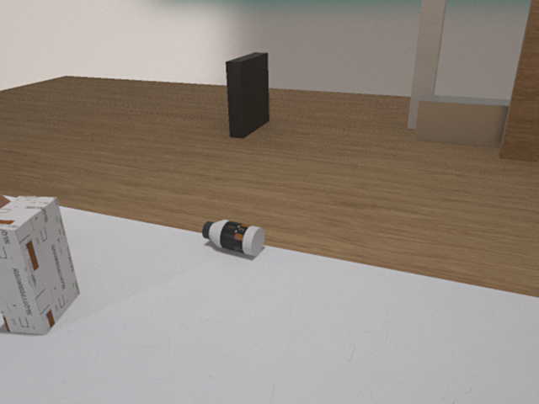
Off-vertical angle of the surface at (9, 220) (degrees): 90
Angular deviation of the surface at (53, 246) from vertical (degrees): 0
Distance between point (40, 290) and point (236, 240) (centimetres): 28
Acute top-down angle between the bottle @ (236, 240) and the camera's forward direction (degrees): 63
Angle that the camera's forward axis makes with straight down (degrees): 65
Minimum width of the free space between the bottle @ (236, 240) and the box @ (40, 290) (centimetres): 20
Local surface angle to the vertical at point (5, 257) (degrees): 0
